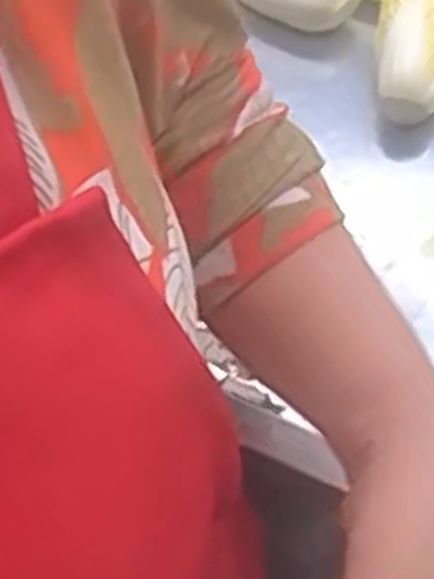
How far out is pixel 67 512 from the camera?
0.227 m

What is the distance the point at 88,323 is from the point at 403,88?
371 millimetres

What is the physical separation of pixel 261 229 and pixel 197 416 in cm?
11.8

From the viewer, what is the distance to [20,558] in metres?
0.219

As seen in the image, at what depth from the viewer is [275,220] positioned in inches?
14.06

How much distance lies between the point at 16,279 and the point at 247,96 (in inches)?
7.41

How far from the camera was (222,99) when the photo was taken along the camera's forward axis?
1.201 ft

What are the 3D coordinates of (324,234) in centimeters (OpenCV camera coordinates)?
(3.9, -2.0, 36.0)

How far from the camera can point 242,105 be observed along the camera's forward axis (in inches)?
14.60

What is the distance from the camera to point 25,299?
21.0 cm

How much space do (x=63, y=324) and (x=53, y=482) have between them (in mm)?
34

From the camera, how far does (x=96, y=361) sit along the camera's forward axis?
22.4 cm

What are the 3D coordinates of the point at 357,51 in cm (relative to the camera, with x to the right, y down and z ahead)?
(9.0, -15.3, 62.8)

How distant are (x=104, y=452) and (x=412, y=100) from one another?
1.221 feet

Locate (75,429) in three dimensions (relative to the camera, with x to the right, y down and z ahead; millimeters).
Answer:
(-30, 30, 223)

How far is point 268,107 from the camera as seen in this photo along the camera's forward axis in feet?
1.235

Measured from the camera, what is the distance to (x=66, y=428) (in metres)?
0.221
